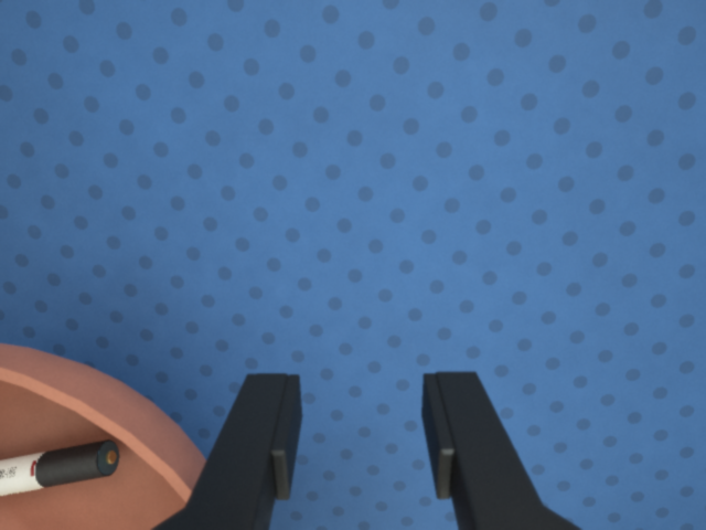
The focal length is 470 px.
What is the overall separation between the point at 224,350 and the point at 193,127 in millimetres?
64

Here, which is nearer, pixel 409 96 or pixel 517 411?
pixel 409 96

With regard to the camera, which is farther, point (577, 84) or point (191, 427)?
point (191, 427)

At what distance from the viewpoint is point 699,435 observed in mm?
137

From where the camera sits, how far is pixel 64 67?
11.8cm

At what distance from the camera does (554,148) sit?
4.58 inches

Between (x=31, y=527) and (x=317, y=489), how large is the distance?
0.10 m

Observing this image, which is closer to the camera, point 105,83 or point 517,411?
point 105,83

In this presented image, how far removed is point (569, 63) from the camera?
0.11 m

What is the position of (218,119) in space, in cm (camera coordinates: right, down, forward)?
(-3.4, -3.7, 11.9)

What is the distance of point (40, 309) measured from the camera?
13.9cm

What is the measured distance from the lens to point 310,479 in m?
0.15

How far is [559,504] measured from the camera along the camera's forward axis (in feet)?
0.48

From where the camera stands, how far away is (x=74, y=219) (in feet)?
0.43

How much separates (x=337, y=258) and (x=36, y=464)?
0.361 feet

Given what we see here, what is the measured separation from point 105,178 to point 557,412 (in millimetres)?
144

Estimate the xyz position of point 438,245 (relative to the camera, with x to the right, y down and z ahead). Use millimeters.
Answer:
(23, -5, 125)
